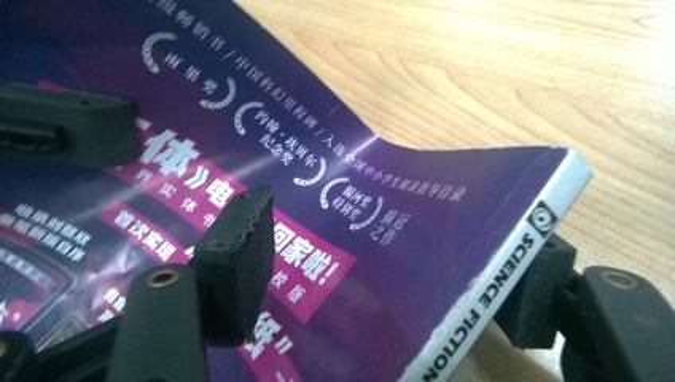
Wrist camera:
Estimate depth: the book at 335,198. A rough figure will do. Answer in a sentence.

The distance from the camera to the book at 335,198 is 5 in.

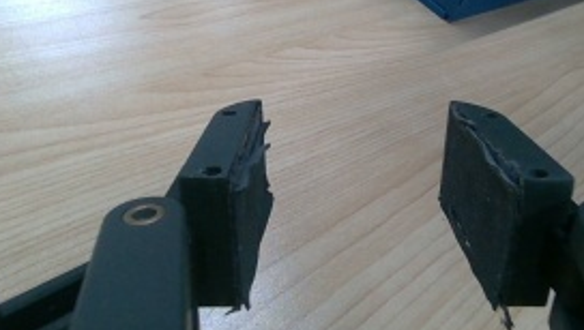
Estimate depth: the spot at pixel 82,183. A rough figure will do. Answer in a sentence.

The distance from the camera to the spot at pixel 82,183 is 7 in.

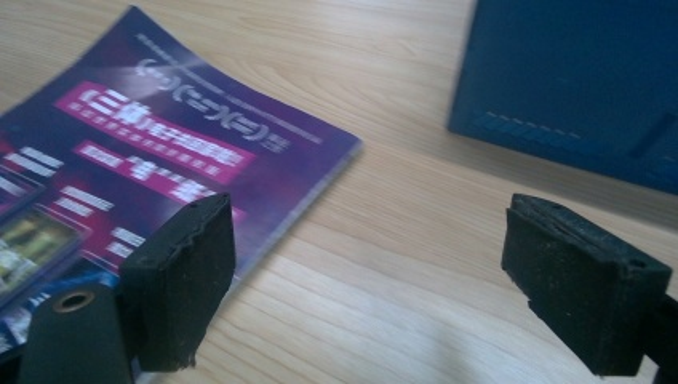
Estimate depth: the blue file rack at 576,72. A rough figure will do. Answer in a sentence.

The distance from the camera to the blue file rack at 576,72 is 6 in.

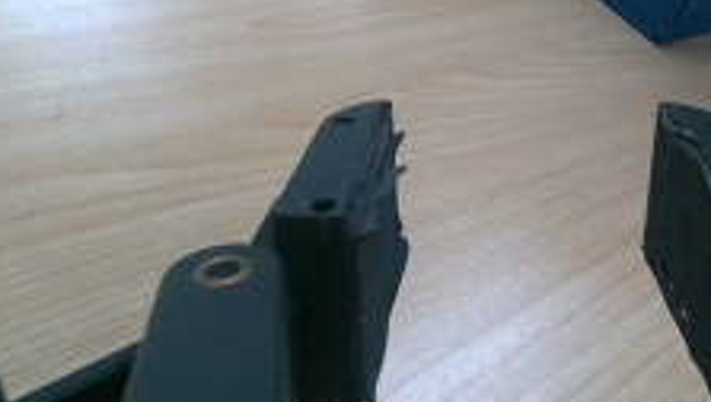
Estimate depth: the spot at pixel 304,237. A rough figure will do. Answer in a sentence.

The distance from the camera to the spot at pixel 304,237 is 3 in.

